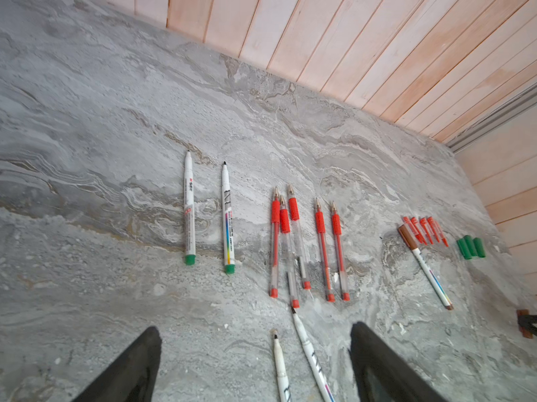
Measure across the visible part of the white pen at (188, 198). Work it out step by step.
Actual size ≈ 13.0 cm
Edge pixels: (188, 150), (190, 265)
Size in pixels = √((190 - 188)² + (265 - 150)²) = 115 px
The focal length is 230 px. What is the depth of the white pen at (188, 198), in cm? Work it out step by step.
Depth = focal length · actual size / size in pixels = 230 · 13.0 / 115 = 26.0 cm
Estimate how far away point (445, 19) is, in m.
0.45
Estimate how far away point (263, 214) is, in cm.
29.2
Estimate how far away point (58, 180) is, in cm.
20.9
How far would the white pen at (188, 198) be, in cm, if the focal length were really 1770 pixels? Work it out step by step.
Depth = focal length · actual size / size in pixels = 1770 · 13.0 / 115 = 200.1 cm
